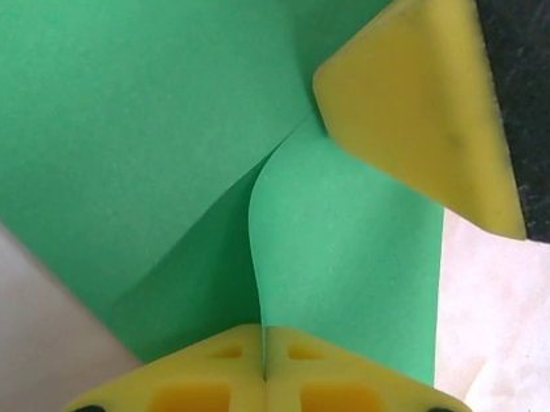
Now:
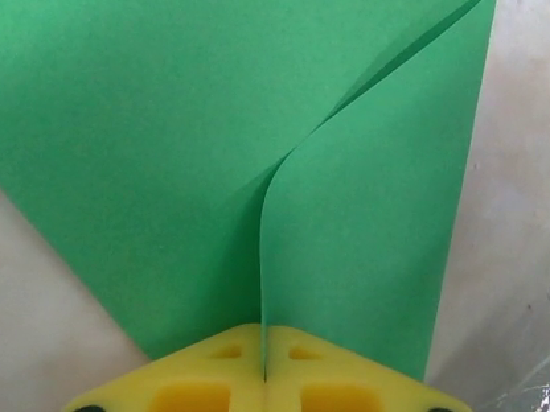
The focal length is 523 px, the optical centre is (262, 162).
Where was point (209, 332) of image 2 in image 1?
on the gripper
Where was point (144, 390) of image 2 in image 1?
on the gripper
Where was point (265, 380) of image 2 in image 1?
on the gripper
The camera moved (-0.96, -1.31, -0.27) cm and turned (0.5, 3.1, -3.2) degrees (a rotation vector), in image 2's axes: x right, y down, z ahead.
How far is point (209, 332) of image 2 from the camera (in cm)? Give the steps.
In image 1: it moves with the camera, so can't triangulate
Depth: about 9.0 cm
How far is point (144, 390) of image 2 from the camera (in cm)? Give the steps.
In image 1: it moves with the camera, so can't triangulate
Depth: about 6.8 cm
